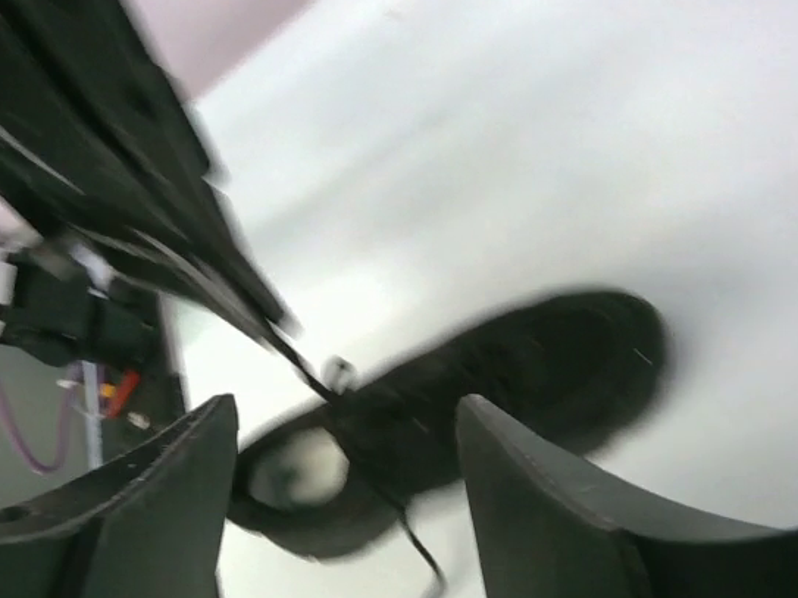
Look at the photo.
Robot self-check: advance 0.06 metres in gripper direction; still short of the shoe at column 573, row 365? yes
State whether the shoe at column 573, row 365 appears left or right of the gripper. right
